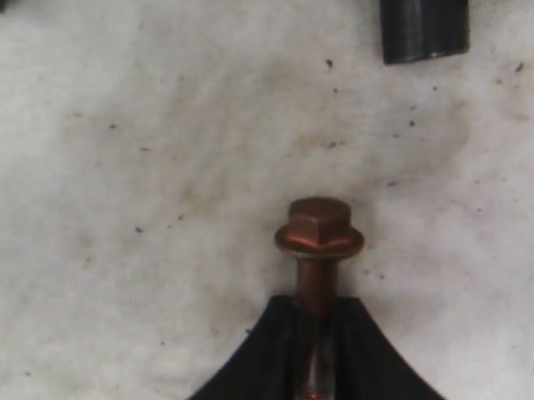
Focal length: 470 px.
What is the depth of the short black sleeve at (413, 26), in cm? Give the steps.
True span ≈ 1.7 cm
Endpoints: (381, 26), (468, 26)
Span in pixels = 468 - 381 = 87 px
Depth = focal length · true span / span in pixels = 470 · 1.7 / 87 = 9.2 cm
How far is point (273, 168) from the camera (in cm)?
10.9
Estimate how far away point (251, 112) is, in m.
0.105
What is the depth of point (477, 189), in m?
0.116
